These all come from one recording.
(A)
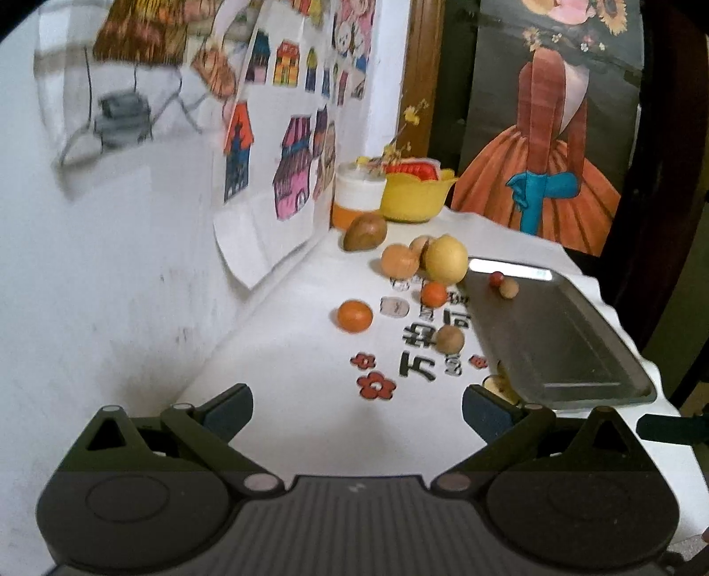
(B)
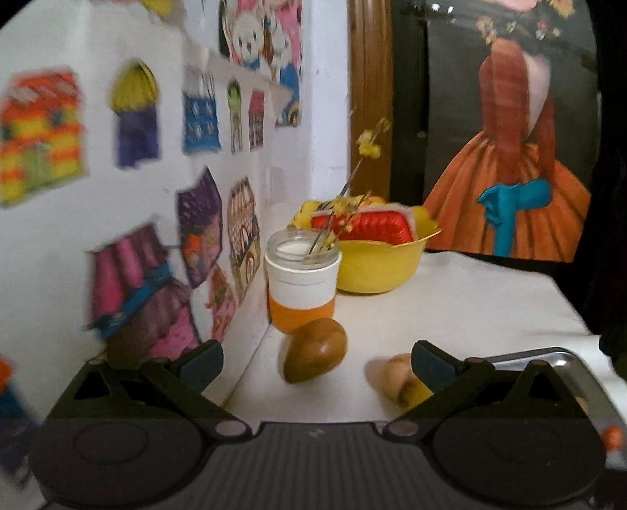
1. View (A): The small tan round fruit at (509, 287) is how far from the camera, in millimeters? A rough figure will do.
399 mm.
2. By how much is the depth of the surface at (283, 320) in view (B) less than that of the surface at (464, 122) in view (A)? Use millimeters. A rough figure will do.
481 mm.
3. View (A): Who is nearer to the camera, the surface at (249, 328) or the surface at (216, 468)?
The surface at (216, 468).
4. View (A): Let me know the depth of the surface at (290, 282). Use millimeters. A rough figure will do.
374 mm.
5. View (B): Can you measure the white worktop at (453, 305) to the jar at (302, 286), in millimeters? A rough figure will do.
236 mm.
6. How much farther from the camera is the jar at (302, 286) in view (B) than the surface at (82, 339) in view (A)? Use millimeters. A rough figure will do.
180 mm.
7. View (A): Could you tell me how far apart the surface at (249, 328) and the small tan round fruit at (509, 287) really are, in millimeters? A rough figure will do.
321 mm.
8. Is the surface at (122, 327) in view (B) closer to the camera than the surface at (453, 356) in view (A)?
Yes.
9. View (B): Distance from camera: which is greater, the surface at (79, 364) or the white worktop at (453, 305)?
The white worktop at (453, 305).
